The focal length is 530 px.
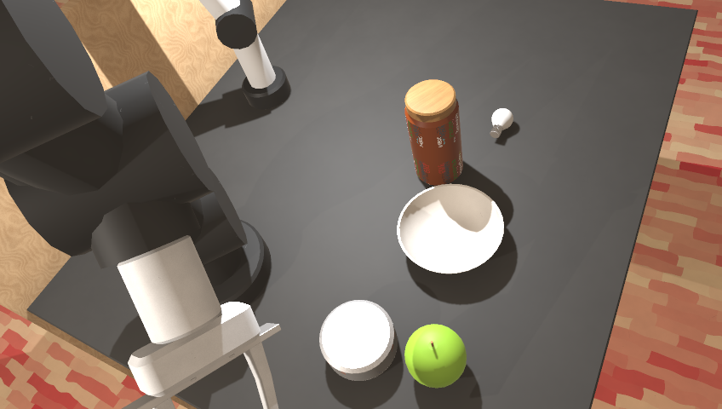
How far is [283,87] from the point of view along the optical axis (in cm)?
85.9

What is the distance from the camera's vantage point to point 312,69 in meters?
0.91

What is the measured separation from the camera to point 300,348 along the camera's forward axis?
62.2cm

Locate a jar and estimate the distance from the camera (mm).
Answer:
(434, 131), 623 mm

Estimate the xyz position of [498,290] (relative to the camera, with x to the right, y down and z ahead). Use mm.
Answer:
(160, 101, 613)

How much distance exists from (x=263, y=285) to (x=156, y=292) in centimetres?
28.9

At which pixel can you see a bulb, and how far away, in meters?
[501, 121], 0.728 meters

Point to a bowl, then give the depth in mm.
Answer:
[450, 228], 669 mm

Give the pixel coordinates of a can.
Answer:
[358,340]

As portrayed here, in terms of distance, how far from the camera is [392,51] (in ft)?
2.94

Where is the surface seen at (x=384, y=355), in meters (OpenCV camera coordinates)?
(0.025, 0.162, 0.563)

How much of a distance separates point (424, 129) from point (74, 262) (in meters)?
0.54

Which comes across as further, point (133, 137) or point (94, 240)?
point (94, 240)

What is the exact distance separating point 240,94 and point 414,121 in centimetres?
40.6

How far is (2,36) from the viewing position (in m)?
0.24

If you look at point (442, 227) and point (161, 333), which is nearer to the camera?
point (161, 333)

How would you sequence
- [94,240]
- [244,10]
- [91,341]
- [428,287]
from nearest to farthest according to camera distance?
[94,240] < [428,287] < [91,341] < [244,10]

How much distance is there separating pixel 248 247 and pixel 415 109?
0.27m

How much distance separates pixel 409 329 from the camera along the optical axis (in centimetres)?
60.8

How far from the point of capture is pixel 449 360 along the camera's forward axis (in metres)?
0.53

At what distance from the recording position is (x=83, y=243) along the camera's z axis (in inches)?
15.13
